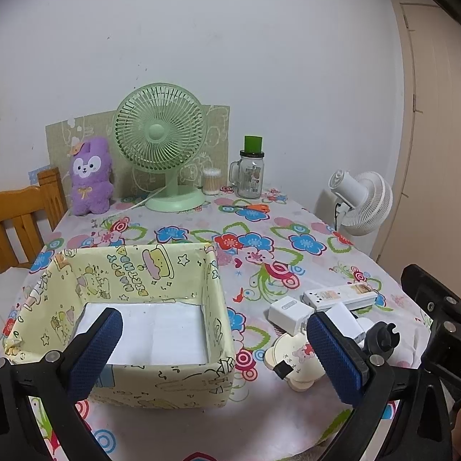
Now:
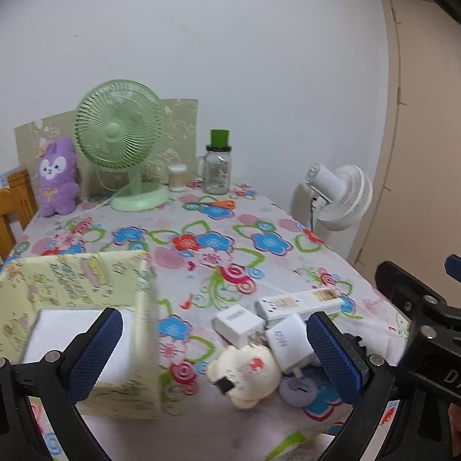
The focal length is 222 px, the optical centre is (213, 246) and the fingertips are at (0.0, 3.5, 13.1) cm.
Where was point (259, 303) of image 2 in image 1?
[306, 295]
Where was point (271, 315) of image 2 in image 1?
[319, 305]
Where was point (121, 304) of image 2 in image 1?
[178, 297]
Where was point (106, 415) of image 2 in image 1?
[173, 404]
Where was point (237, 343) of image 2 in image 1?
[292, 330]
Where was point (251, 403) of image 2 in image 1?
[307, 384]
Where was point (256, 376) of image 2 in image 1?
[309, 359]
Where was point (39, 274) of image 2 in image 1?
[92, 265]
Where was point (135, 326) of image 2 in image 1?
[217, 312]
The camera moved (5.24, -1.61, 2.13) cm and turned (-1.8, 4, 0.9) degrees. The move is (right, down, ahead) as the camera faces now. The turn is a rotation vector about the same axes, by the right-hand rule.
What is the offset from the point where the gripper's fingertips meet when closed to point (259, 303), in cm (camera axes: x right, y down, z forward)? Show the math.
Match in image 1: (306, 295)
Lens distortion: too large to triangulate
Estimated depth ≈ 28.2 cm
Right of the camera ≈ 6.1 cm
Down from the camera ≈ 7.5 cm
From the fingertips = (right, down, depth) - fingertips = (6.1, 7.5, 28.2) - (0.0, 3.5, 13.1) = (6.1, 4.0, 15.1) cm
Would the fingertips close on that exact spot? no
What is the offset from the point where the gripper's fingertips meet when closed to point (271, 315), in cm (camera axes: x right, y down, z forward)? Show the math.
Match in image 1: (319, 305)
Lens distortion: too large to triangulate
Estimated depth ≈ 25.3 cm
Right of the camera ≈ 7.1 cm
Down from the camera ≈ 8.3 cm
From the fingertips = (right, down, depth) - fingertips = (7.1, 8.3, 25.3) - (0.0, 3.5, 13.1) = (7.1, 4.8, 12.2) cm
Would the fingertips close on that exact spot? no
